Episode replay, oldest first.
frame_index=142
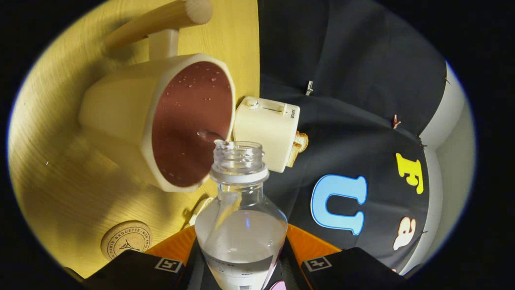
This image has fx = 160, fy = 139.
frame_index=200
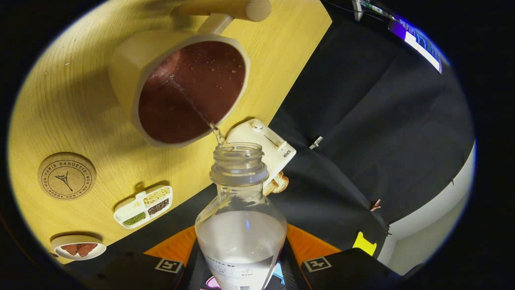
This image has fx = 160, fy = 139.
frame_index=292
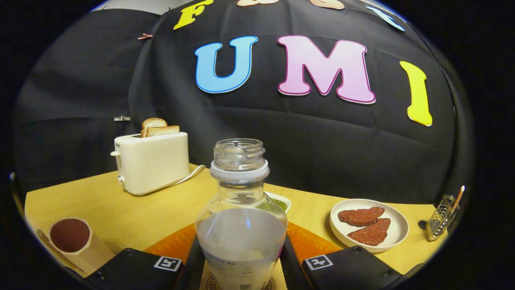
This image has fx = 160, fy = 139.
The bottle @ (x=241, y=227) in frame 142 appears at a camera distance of 0.081 m.
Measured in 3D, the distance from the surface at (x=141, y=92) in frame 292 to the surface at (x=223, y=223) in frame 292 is 1.069 m.
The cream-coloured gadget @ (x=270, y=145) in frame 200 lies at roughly 0.381 m from the camera.
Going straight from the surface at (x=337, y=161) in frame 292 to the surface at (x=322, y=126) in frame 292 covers 0.142 m.
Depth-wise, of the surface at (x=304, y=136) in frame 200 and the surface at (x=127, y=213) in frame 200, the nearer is the surface at (x=127, y=213) in frame 200.
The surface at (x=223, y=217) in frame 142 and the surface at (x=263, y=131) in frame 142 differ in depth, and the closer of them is the surface at (x=223, y=217) in frame 142.
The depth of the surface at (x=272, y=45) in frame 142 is 0.814 m.
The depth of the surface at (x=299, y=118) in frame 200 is 1.054 m.
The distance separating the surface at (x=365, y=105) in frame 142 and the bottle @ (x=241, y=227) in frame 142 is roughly 1.214 m.
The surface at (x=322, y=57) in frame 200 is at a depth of 0.827 m.
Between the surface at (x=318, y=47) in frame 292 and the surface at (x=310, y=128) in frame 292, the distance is 0.369 m.
